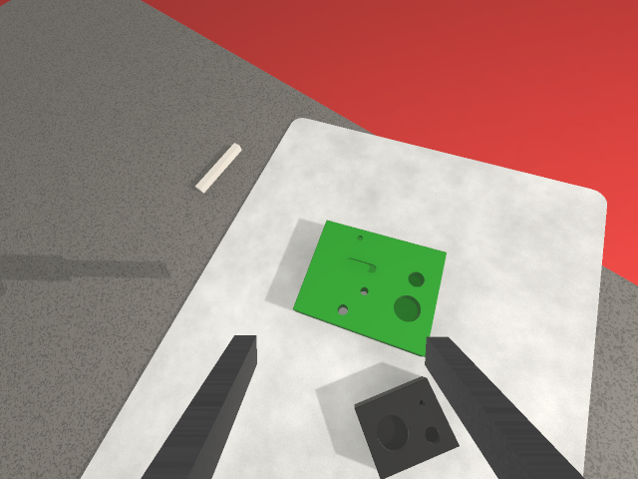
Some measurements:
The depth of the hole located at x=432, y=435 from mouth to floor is 5 mm.
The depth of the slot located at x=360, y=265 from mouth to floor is 3 mm.
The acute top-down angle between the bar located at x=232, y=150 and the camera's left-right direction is 57 deg.
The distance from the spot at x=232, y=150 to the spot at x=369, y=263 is 218 mm.
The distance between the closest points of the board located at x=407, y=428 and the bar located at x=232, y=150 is 272 mm.
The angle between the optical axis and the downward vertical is 24 deg.
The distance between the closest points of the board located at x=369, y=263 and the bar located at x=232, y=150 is 153 mm.
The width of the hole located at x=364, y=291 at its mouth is 7 mm.
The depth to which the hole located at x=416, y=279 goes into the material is 14 mm.
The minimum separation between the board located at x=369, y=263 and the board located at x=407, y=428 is 15 mm.
